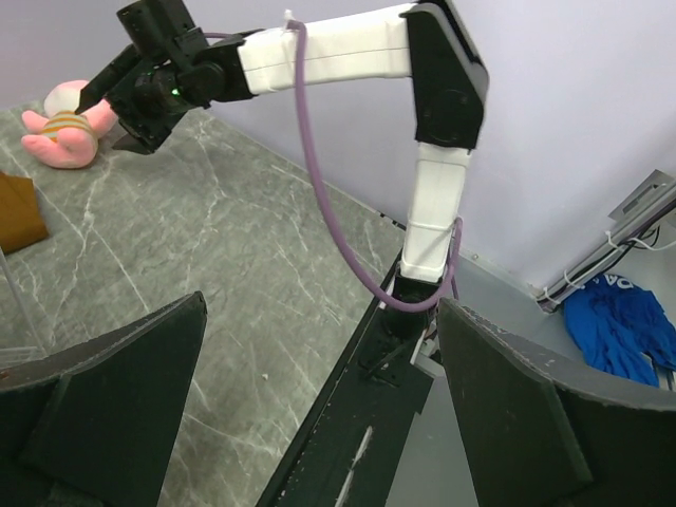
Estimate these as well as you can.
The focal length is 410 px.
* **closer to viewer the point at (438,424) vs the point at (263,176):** the point at (438,424)
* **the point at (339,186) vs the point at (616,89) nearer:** the point at (616,89)
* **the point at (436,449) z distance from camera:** 557 mm
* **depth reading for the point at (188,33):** 454 mm
